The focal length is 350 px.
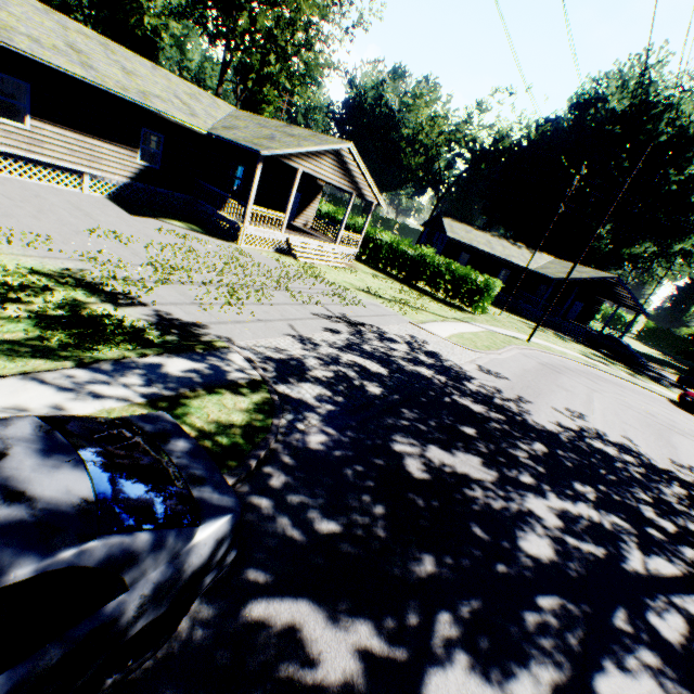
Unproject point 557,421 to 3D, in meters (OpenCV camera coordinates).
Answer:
(6.99, 2.46, 11.51)

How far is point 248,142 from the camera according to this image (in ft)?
53.3

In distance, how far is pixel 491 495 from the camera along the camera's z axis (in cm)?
659

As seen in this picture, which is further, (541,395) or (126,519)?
(541,395)

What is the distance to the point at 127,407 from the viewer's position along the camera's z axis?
5160 mm

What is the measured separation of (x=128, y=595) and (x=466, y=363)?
12806mm

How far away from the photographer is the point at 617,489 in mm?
8695

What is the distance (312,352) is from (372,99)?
69362 mm

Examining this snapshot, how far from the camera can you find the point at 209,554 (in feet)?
9.41

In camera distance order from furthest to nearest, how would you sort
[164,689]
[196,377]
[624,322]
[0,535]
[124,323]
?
1. [624,322]
2. [124,323]
3. [196,377]
4. [164,689]
5. [0,535]

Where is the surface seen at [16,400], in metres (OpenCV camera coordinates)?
(-4.35, 0.71, 4.57)

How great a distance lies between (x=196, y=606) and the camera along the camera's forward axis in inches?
132

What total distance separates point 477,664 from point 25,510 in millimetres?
4511

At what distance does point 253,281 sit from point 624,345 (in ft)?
109

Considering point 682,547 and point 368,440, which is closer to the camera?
point 368,440

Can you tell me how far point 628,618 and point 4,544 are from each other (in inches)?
293

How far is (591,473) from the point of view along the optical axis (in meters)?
8.98

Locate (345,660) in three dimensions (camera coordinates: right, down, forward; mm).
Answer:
(-16, 3064, 3387)

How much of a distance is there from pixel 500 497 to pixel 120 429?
643cm

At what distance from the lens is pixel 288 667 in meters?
3.19

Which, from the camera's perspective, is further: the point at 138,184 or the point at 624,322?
the point at 624,322

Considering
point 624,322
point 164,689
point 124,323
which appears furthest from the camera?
point 624,322

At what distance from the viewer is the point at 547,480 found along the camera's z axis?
308 inches
